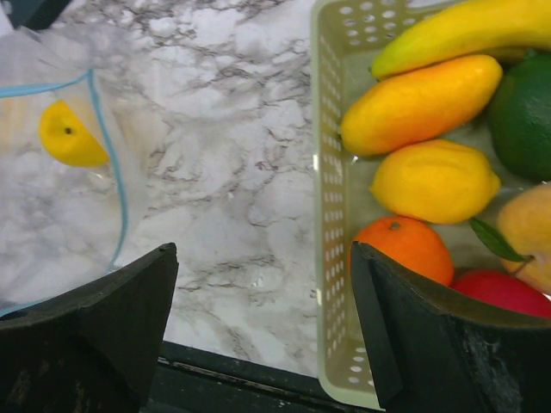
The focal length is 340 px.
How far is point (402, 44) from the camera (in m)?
0.240
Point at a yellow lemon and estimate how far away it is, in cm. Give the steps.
Pixel: (65, 138)
Edge pixels: (51, 155), (85, 127)
Size in the image = √((85 - 51)² + (155 - 127)²) = 44 px
Physical size ≈ 4.8 cm
Distance = focal length · physical size / size in the image = 340 · 4.8 / 44 = 37.1 cm
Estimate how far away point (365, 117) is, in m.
0.252
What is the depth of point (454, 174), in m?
0.230
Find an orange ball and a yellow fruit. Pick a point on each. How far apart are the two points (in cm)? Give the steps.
Orange ball: pixel (406, 240), depth ≈ 23.4 cm
Yellow fruit: pixel (439, 181), depth ≈ 23.3 cm
Offset across the image ≈ 4.7 cm
Depth offset = 23.4 - 23.3 = 0.1 cm
Total distance = √(offset across the image² + depth offset²) = √(4.7² + 0.1²) = 4.7 cm
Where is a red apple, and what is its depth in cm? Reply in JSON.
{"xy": [492, 287], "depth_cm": 22.5}
